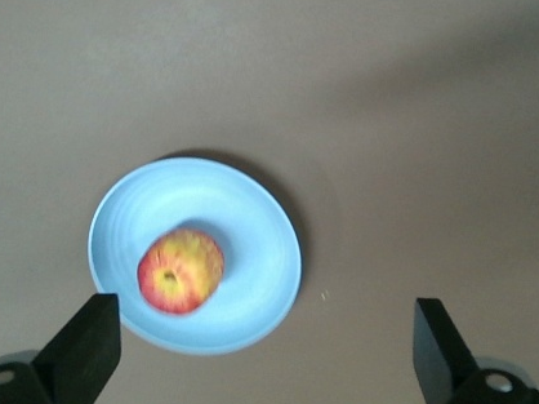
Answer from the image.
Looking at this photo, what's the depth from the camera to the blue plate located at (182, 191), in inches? 18.4 in.
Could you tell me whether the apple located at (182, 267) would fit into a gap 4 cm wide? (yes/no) No.
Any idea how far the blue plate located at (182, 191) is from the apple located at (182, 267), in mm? 75 mm.
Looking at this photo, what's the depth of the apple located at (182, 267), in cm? 42.2 cm.
